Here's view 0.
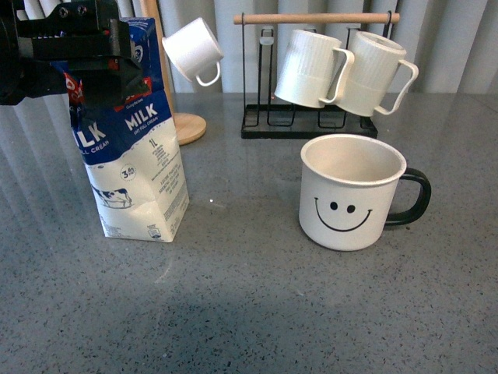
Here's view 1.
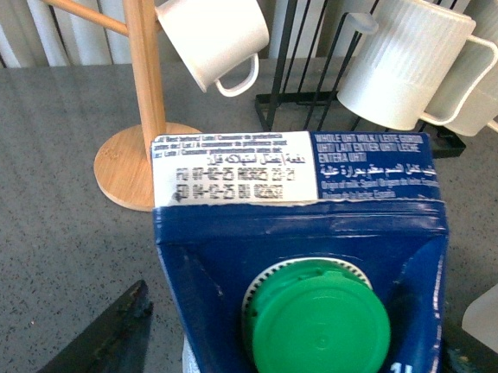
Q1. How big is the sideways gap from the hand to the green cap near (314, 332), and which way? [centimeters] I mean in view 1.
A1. 0.9 cm right

